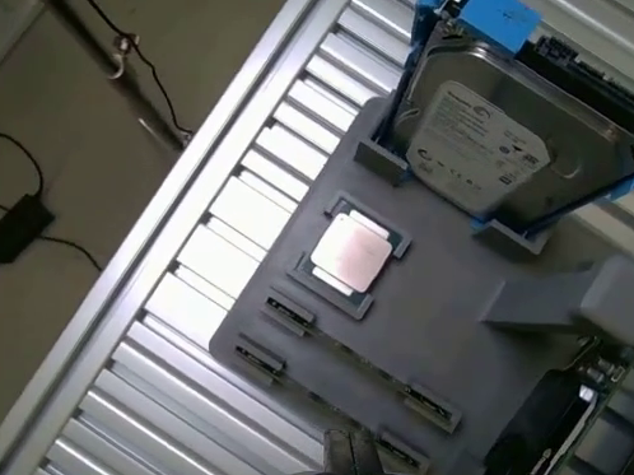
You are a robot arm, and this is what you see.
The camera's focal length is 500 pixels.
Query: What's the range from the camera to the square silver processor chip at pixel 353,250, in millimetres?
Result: Depth: 320 millimetres.
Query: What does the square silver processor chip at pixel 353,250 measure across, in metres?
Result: roughly 0.04 metres
